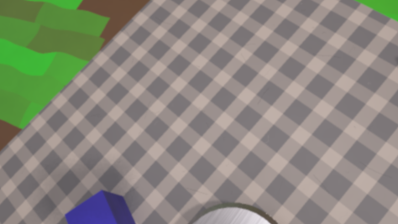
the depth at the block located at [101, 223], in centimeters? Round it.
Roughly 25 cm.
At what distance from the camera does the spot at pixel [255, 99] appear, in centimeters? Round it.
The spot at pixel [255, 99] sits about 29 cm away.
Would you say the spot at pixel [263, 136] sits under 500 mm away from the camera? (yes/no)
yes
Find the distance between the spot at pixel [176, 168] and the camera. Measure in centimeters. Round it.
About 29 cm.
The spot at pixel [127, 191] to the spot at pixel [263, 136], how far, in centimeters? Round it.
Roughly 13 cm in a straight line.
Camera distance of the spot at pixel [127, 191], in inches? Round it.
Estimated at 12 in.
